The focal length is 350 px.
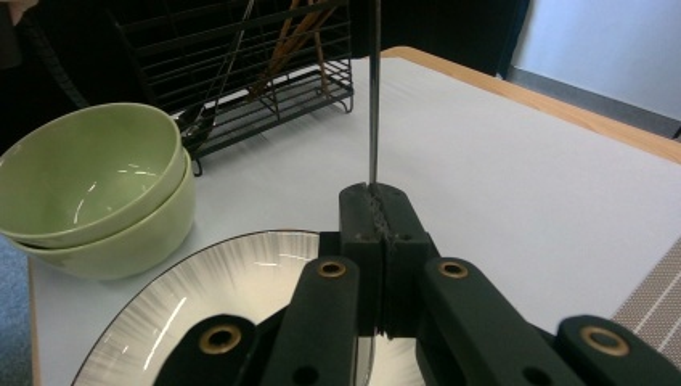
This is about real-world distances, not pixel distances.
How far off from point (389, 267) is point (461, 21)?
1520 millimetres

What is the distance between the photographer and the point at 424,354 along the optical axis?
2.83 inches

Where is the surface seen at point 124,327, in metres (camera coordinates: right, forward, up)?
(-0.121, 0.195, -0.076)

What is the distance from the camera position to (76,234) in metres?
0.197

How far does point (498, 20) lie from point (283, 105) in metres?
1.162

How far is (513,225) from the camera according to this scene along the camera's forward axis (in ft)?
0.914

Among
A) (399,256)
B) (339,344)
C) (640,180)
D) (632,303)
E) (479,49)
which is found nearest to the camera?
(339,344)

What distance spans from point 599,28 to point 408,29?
0.801 m

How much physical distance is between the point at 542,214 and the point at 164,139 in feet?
1.010

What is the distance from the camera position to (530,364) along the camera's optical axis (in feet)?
0.152

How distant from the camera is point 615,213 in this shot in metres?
0.282

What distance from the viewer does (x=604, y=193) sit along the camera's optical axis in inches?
11.77

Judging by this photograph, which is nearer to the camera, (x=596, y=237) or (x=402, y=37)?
(x=596, y=237)

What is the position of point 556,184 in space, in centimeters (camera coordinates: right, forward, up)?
(19.5, 31.2, 0.7)

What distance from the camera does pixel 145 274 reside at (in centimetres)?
26.3

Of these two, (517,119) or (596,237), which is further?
(517,119)

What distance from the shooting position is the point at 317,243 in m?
0.230

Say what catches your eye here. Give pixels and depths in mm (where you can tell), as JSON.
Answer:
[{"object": "black wire basket", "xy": [241, 73]}, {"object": "white plate", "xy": [217, 279], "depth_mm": 229}, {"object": "metal spoon", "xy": [373, 97]}]
